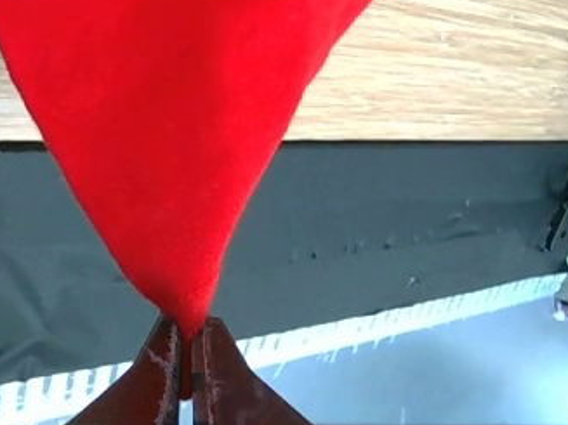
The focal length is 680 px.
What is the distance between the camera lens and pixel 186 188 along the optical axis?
154 mm

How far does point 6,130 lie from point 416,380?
364 millimetres

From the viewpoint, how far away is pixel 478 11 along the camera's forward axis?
35.5cm

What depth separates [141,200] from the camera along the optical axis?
0.15 m

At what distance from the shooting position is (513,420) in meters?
0.66

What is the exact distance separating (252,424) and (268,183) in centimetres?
23.1

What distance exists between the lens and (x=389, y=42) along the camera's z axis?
0.32 meters

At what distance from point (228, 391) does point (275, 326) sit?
268 mm

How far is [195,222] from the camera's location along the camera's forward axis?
0.491 ft

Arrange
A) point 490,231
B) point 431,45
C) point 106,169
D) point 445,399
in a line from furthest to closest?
point 445,399 > point 490,231 > point 431,45 > point 106,169

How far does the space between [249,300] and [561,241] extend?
29.0 cm

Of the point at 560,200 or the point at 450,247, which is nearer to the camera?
the point at 450,247

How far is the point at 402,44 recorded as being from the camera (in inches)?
13.00

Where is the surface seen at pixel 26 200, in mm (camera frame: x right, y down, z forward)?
(-93, -4, 239)

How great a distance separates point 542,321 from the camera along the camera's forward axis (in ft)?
1.95

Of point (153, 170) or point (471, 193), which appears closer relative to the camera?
point (153, 170)

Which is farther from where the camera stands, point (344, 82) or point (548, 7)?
point (548, 7)

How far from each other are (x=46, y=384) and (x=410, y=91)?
0.22 m

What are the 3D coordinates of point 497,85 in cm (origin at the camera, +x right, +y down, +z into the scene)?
(11.7, -7.0, 39.5)

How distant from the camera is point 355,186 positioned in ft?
1.16

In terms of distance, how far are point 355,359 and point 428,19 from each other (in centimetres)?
20.8

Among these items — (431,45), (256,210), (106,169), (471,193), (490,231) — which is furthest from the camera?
(490,231)

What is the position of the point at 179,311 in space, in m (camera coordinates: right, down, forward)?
(-0.022, 0.020, 0.138)
